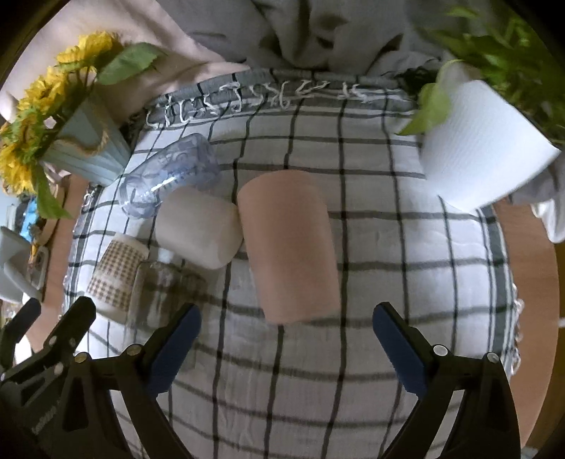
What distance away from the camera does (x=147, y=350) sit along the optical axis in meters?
0.065

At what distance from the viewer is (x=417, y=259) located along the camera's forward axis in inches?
7.53

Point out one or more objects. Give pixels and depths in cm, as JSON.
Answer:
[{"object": "pink cup", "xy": [290, 243], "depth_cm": 15.2}]

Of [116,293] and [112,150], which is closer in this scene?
[116,293]

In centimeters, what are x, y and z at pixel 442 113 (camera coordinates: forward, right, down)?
(10.5, 11.3, -9.3)

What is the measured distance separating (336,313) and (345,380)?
0.067 metres

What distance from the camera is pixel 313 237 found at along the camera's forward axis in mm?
154

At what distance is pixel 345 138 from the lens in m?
0.250

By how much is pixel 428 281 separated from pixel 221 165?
277 mm

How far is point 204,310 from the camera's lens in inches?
8.08

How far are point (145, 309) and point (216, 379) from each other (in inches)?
4.67

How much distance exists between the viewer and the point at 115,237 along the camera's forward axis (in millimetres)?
194

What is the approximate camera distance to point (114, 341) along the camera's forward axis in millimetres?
205

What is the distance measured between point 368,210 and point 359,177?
1.68 inches

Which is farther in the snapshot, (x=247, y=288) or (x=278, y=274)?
(x=247, y=288)

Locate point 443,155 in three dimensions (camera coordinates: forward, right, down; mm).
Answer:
(166, 161, -89)

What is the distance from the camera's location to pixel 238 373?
18.0 centimetres

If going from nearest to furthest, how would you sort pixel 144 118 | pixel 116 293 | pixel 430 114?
1. pixel 430 114
2. pixel 116 293
3. pixel 144 118
